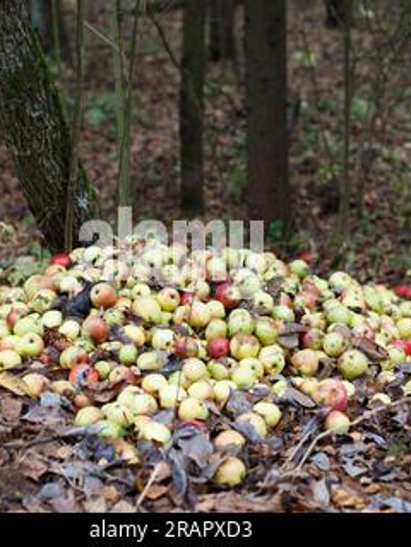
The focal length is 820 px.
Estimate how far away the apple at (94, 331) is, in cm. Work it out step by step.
Opposite edges: (95, 315), (95, 343)
Real span ≈ 13.9 cm
Apparent span = 343 − 315 = 28 px
Depth = focal length × real span / apparent span = 820 × 13.9 / 28 = 407.1 cm
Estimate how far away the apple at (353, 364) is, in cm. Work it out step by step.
Opposite edges: (337, 363), (369, 363)
Real span ≈ 15.3 cm
Apparent span = 369 − 337 = 32 px
Depth = focal length × real span / apparent span = 820 × 15.3 / 32 = 392.1 cm
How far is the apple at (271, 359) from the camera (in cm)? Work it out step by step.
Opposite edges: (271, 344), (271, 375)
Real span ≈ 14.5 cm
Apparent span = 375 − 344 = 31 px
Depth = focal length × real span / apparent span = 820 × 14.5 / 31 = 383.5 cm
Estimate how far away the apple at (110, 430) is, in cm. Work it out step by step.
Opposite edges: (95, 426), (125, 432)
Real span ≈ 12.1 cm
Apparent span = √((125 − 95)² + (432 − 426)²) = 31 px
Depth = focal length × real span / apparent span = 820 × 12.1 / 31 = 320.1 cm
